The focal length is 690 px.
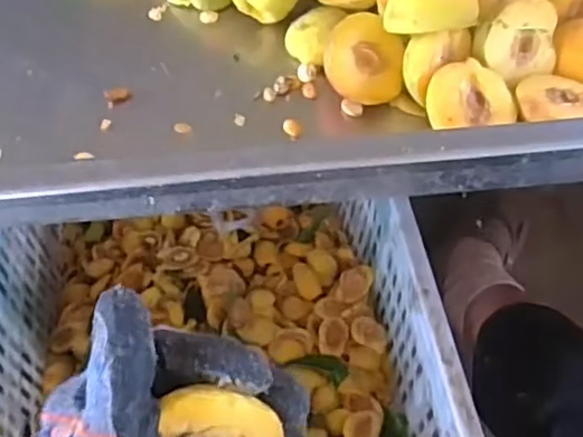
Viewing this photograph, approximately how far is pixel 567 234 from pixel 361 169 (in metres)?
0.53

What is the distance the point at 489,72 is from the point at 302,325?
0.33 metres

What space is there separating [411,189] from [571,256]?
1.414ft

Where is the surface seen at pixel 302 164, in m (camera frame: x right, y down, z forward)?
(0.007, -0.031, 0.396)

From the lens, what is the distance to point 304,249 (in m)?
0.74

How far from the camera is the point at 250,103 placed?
0.48 meters

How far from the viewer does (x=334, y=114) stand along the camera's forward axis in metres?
0.48

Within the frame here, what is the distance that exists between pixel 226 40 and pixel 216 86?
56 millimetres

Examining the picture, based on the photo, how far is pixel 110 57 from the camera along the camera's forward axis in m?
0.50

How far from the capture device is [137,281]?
0.76 metres

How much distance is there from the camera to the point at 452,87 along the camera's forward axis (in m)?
0.45

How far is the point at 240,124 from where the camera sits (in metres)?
0.47

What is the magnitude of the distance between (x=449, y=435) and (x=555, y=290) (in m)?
0.38

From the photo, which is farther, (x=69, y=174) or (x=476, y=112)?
(x=476, y=112)

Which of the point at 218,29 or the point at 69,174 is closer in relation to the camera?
the point at 69,174

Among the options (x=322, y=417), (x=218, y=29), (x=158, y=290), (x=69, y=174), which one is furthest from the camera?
(x=158, y=290)

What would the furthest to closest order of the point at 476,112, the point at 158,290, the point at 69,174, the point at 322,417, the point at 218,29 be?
the point at 158,290 → the point at 322,417 → the point at 218,29 → the point at 476,112 → the point at 69,174

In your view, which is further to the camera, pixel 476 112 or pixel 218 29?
pixel 218 29

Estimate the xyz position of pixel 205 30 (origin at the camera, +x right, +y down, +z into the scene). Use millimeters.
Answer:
(-66, -144, 524)

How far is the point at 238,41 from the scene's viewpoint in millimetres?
527

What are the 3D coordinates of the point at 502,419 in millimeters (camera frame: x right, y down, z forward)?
(186, 176, 610)

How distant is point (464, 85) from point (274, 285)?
34.1 cm

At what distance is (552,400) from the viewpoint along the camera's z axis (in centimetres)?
51.4
